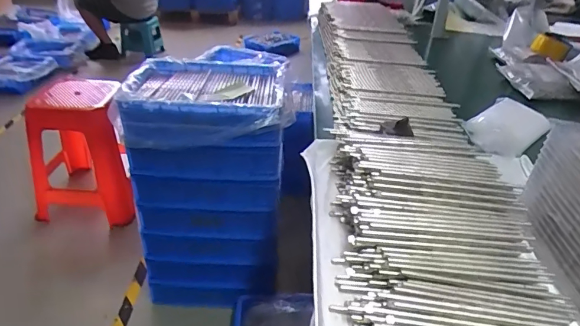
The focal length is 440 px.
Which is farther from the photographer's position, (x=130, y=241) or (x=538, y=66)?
(x=130, y=241)

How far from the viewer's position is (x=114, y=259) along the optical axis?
5.877 feet

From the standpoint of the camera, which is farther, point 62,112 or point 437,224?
point 62,112

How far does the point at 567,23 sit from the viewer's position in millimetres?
1711

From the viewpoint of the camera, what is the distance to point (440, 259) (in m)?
0.562

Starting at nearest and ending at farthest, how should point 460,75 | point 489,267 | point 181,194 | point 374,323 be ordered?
point 374,323 < point 489,267 < point 181,194 < point 460,75

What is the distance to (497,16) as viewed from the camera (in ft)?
5.579

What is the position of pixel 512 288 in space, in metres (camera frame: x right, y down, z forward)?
(0.275, 0.155, 0.540)

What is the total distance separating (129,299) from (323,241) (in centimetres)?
105.3

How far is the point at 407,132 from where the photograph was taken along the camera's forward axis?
78.8 cm

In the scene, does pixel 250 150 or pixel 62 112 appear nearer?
pixel 250 150

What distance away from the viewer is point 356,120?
89.2 centimetres

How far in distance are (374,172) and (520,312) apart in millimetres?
264

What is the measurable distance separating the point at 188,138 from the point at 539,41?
3.427ft

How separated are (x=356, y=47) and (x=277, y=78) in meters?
0.231

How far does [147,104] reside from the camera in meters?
1.089

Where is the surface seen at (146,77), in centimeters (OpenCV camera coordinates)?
(-42.1, -25.3, 128.4)

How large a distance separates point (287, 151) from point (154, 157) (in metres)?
0.677

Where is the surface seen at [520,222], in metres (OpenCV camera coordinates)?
(0.318, 0.082, 0.604)

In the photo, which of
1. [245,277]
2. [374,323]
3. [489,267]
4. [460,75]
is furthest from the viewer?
[460,75]

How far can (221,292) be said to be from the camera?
1.416m

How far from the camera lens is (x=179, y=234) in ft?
4.223

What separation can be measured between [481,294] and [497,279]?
39 millimetres
